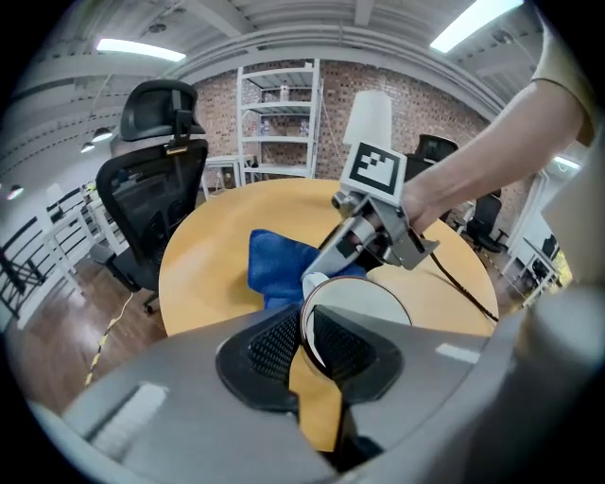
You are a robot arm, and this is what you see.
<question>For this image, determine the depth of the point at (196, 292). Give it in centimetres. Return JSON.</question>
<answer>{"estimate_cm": 17.7}</answer>
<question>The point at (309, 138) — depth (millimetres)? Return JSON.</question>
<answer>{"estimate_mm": 1435}</answer>
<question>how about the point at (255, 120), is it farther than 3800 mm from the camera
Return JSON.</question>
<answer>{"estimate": false}</answer>
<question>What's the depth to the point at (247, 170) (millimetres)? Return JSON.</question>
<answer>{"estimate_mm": 1752}</answer>
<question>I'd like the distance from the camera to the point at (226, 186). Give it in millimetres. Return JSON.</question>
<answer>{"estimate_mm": 2541}</answer>
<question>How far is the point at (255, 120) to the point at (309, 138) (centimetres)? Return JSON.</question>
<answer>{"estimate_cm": 118.7}</answer>
